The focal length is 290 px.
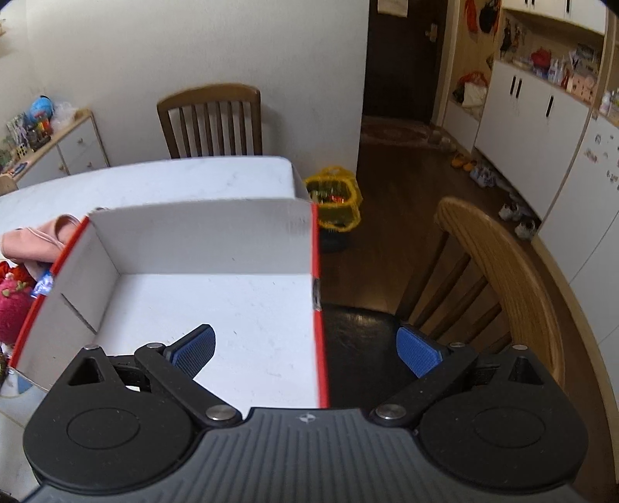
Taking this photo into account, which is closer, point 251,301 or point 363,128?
point 251,301

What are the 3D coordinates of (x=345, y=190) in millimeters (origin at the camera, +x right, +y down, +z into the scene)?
(174, -317, 1332)

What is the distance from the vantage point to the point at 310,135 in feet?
4.03

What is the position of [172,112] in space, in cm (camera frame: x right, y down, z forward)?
(-58.0, -62.6, 103.6)

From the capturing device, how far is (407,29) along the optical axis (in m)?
1.92

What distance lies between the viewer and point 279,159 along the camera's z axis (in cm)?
55.2

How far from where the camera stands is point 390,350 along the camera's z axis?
62.7 centimetres

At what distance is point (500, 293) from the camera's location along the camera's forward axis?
14.43 inches

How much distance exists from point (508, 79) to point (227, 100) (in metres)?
1.86

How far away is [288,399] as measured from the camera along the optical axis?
0.804ft

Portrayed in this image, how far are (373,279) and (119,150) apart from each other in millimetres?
1410

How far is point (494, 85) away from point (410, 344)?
235.5 centimetres

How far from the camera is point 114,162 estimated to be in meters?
1.23

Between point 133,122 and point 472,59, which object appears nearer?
point 133,122

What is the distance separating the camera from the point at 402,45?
6.695 ft

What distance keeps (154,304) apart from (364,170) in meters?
1.83

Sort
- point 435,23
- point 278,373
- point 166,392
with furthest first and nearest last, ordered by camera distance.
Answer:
point 435,23
point 278,373
point 166,392

